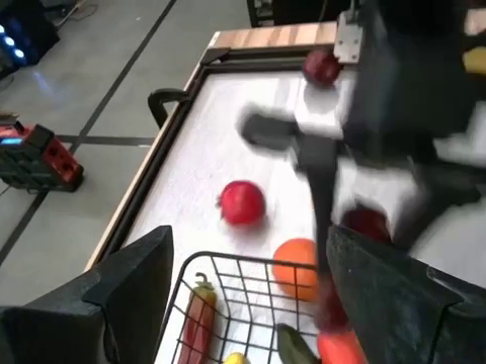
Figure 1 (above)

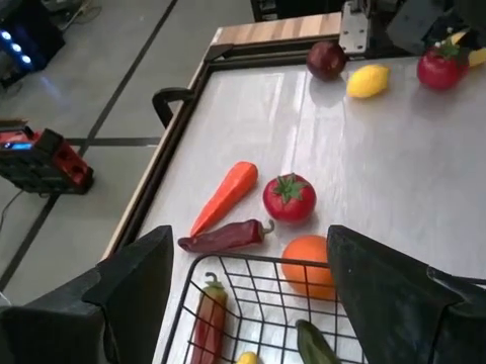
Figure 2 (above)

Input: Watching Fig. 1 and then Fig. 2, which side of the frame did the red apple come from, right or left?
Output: left
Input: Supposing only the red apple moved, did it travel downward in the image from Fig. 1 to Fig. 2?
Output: no
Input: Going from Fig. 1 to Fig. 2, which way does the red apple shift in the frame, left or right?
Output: right
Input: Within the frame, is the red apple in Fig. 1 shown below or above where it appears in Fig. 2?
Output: below
